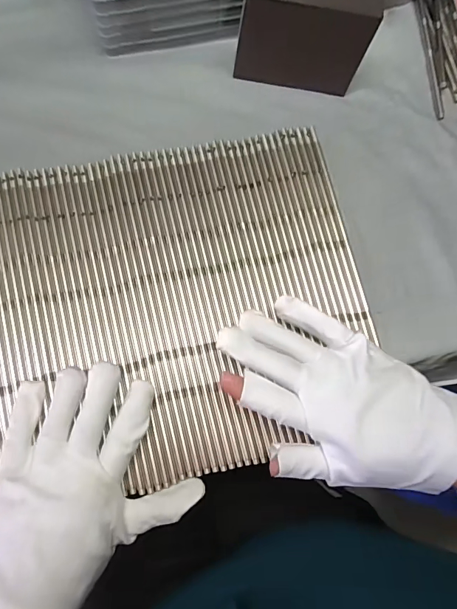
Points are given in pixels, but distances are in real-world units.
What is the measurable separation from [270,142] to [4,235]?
22.6cm

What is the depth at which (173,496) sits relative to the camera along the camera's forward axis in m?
0.278

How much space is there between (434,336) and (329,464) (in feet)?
0.476

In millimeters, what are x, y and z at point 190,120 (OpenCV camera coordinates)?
(-32, -150, 358)

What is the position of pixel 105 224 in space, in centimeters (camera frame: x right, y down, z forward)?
(-9.7, -6.2, 32.7)

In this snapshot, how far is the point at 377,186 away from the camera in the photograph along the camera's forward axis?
358mm

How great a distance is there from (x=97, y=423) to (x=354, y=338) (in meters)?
0.188

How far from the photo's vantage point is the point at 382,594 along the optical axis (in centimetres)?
20.0

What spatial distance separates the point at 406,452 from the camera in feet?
0.816

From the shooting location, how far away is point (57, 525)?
0.784 ft

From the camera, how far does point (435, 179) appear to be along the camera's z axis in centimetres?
36.4

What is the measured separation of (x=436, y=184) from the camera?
36.3 cm

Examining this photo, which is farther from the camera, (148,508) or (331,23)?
(331,23)

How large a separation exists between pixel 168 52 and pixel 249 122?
0.096m

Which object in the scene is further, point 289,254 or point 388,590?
point 289,254

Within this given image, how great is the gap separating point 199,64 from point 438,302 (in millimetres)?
282

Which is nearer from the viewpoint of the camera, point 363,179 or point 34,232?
point 34,232

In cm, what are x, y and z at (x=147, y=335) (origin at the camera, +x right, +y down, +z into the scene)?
(-6.2, 2.4, 30.9)

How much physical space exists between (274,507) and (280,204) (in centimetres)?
26.1

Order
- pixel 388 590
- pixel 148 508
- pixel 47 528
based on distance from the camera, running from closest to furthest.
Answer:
pixel 388 590 < pixel 47 528 < pixel 148 508

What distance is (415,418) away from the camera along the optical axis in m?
0.256

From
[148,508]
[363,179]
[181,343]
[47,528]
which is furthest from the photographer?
[363,179]

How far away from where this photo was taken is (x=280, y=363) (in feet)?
0.912
